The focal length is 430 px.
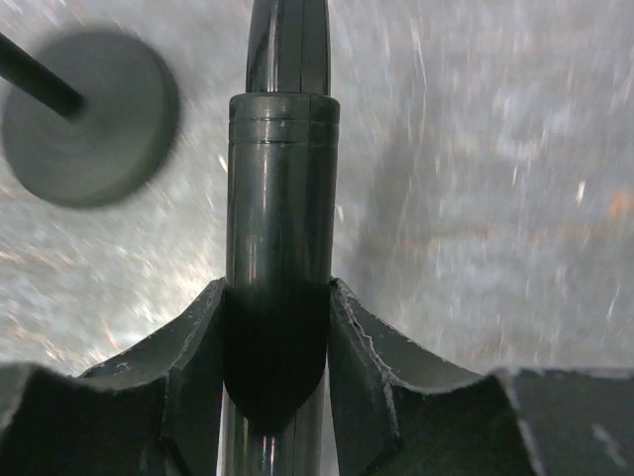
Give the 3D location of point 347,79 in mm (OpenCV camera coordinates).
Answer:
(17, -90, 246)

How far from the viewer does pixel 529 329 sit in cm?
22.2

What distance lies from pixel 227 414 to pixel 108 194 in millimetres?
159

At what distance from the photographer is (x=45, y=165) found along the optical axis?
0.762 feet

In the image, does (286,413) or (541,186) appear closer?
(286,413)

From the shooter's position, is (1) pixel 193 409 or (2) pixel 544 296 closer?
(1) pixel 193 409

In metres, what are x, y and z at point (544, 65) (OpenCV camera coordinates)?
(0.122, -0.093, 0.240)

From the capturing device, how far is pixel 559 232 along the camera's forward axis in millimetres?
228

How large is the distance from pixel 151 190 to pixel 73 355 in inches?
4.08

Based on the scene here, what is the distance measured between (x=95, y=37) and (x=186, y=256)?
0.143 meters

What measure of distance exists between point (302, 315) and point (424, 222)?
0.426 ft

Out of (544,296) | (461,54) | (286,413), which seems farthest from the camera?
(461,54)

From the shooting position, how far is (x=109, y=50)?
0.239 metres

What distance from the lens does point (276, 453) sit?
126mm

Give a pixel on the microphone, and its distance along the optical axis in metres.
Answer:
[280, 198], 0.116 metres

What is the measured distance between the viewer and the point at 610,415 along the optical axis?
0.034 meters

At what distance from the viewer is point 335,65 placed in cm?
24.7

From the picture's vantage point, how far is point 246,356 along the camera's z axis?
0.121 m
